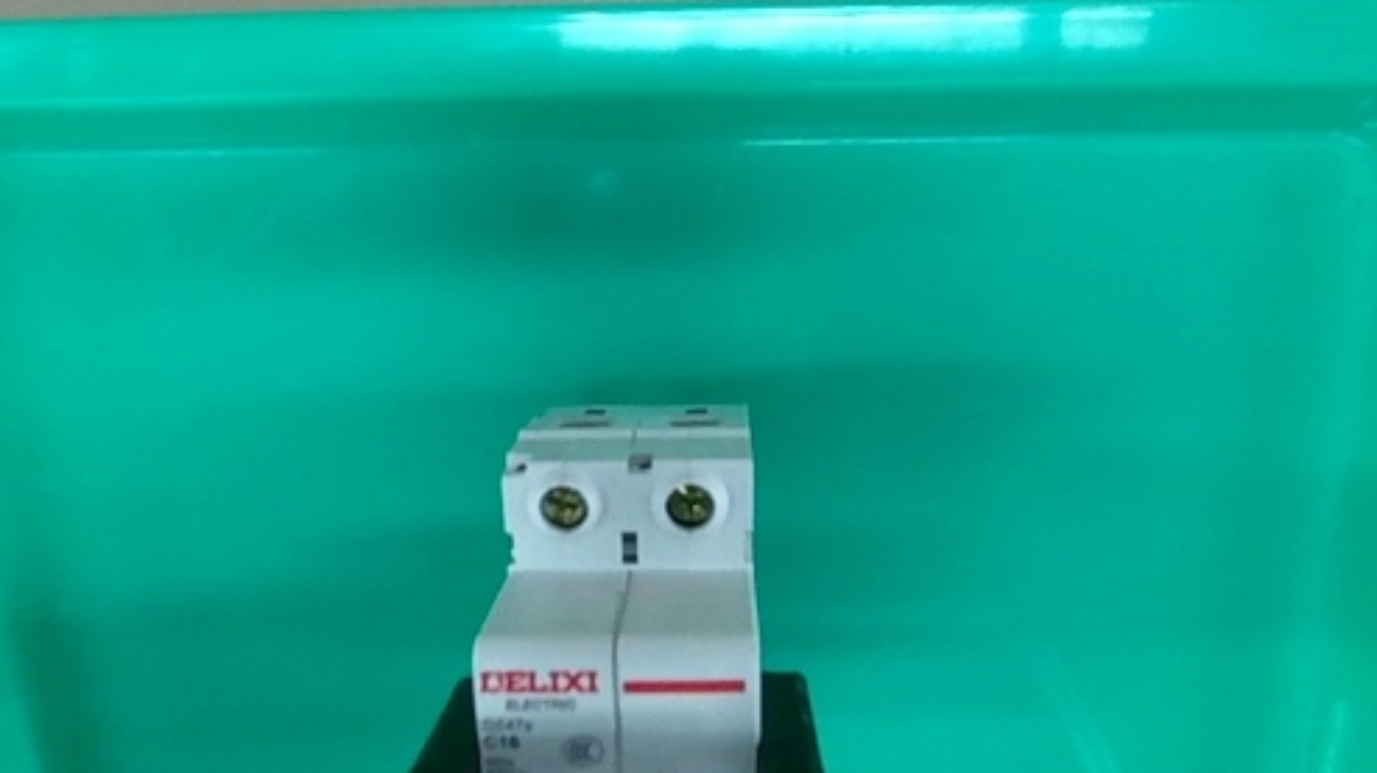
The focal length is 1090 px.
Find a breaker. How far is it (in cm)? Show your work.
Location: (621, 634)
Opposite edges: (476, 697), (758, 697)
Apparent size = 758 − 476 = 282 px
True size ≈ 3.6 cm
Distance = focal length × true size / apparent size = 1090 × 3.6 / 282 = 13.9 cm
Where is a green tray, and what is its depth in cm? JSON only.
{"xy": [1149, 327], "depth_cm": 21.0}
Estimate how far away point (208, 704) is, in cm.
24.1
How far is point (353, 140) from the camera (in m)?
0.202
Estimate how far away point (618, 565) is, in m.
0.154
